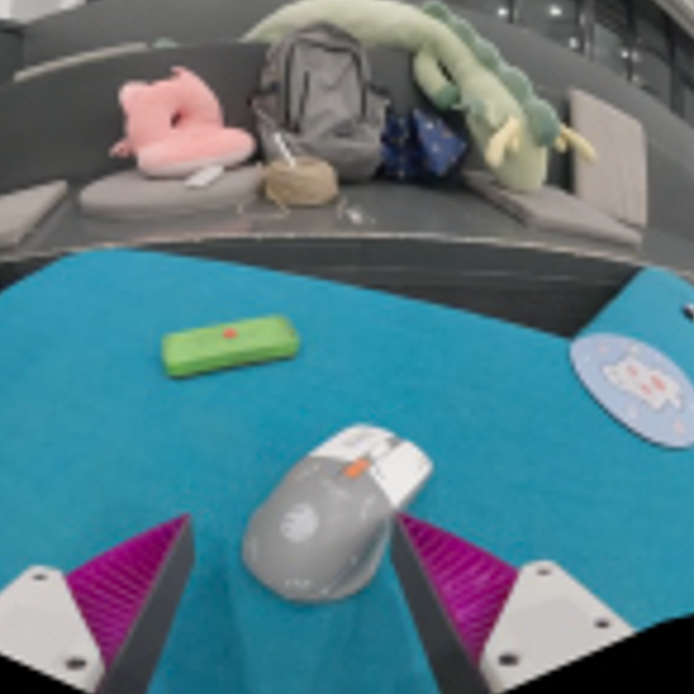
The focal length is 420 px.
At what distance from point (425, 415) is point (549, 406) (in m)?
0.121

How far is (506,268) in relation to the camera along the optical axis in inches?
29.63

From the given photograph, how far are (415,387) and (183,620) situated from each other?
0.801ft

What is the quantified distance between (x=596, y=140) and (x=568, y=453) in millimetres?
1427

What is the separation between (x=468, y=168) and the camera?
1176mm

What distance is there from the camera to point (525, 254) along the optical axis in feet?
2.451

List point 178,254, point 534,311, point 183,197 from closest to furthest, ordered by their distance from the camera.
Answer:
1. point 178,254
2. point 183,197
3. point 534,311

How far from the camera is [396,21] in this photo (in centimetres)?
90.1

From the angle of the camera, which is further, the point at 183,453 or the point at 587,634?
the point at 183,453

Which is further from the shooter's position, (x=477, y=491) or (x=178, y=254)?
(x=178, y=254)

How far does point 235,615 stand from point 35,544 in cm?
12.8

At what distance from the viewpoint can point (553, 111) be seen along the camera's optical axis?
816 mm

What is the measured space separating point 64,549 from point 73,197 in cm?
101.4

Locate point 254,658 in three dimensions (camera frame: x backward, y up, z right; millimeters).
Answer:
(-151, -146, -39)

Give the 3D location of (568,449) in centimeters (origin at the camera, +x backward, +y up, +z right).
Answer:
(-28.9, -7.7, 17.8)

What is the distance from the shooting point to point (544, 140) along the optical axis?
86.6 centimetres

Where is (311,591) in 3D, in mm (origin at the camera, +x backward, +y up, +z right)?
(-170, -114, -14)

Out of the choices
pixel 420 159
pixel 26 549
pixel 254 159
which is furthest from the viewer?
pixel 420 159

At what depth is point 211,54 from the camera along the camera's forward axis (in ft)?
2.876

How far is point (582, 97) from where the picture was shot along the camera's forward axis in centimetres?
108.8

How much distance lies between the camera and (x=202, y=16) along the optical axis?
1.140 meters

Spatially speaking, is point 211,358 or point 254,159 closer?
point 211,358

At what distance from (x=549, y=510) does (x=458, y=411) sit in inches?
4.30
